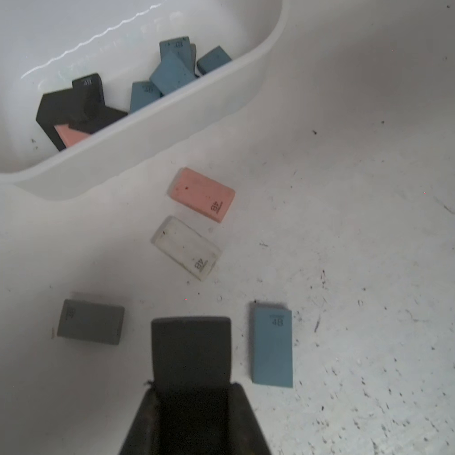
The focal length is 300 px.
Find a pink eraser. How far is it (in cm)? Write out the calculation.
Pixel: (202, 193)
Edge pixels: (173, 180), (229, 207)
Span in pixels = sqrt((229 - 173)^2 + (207 - 180)^2) = 62 px
Physical span: about 4.8 cm
Depth = focal length * physical span / span in pixels = 300 * 4.8 / 62 = 23.2 cm
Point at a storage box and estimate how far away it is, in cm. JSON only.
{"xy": [120, 162], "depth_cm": 22.8}
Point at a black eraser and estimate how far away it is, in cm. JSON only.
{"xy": [191, 351], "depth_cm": 8.9}
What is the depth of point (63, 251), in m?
0.240
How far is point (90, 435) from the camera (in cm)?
20.1
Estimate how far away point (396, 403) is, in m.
0.184
